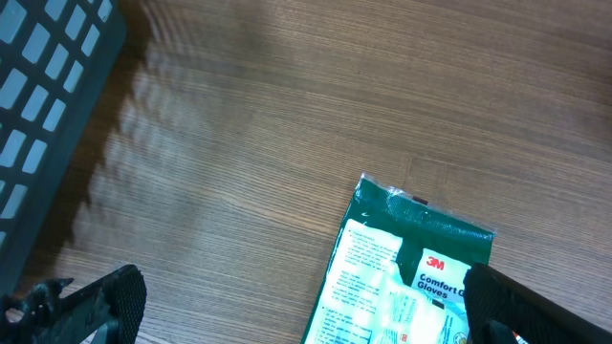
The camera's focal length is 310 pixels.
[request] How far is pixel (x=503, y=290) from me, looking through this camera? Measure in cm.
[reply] 7.7 cm
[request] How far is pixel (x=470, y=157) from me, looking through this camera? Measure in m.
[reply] 0.310 m
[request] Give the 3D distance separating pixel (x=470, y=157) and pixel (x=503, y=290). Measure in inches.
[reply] 10.4 in
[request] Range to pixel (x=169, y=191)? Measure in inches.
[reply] 11.5 in
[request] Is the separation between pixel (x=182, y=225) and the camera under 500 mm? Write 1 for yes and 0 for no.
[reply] 1
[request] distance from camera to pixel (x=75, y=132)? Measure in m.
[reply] 0.284 m
